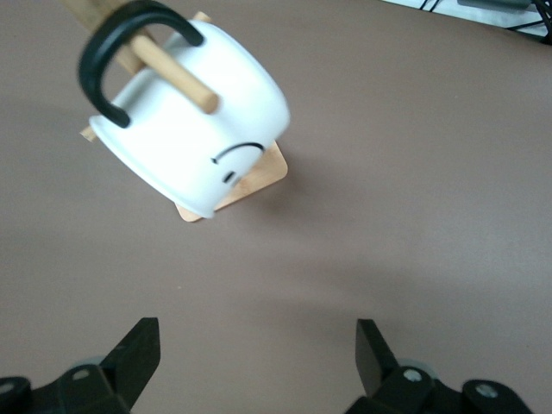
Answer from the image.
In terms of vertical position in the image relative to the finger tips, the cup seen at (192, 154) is further up.
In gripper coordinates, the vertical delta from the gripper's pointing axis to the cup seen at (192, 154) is 91 millimeters up.
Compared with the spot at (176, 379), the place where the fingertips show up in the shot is higher.
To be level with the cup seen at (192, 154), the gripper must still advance 26 millimeters.
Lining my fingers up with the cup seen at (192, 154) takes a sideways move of 37 millimeters left.
